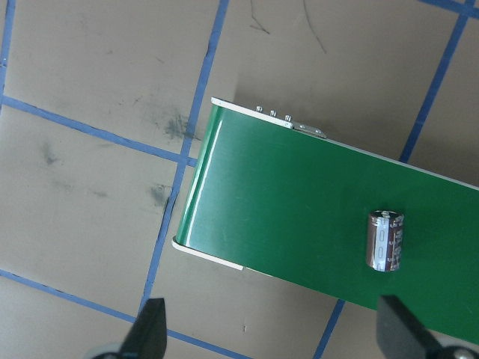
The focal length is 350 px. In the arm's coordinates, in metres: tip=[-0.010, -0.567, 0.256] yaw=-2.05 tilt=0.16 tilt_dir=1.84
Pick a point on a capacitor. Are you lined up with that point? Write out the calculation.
Capacitor: pixel (385, 226)
Where the gripper would land: (276, 198)
Error right in the image ≈ 0.101 m
Error up in the image ≈ -0.019 m
Image right, in the arm's axes = (cos(yaw), sin(yaw)) = (cos(-2.05), sin(-2.05)) = (-0.461, -0.887)
Image up, in the arm's axes = (-sin(yaw), cos(yaw)) = (0.887, -0.461)
Move = error right × image right + error up × image up = 0.101 × (-0.461, -0.887) + (-0.019) × (0.887, -0.461) = (-0.063, -0.081) m
Target = tip + move = (-0.010, -0.567) + (-0.063, -0.081) = (-0.073, -0.648) m
Distance to move = √((-0.063)² + (-0.081)²) = 0.103 m
Lined up (within 0.02 m)? 0.103 ≥ 0.02, so no
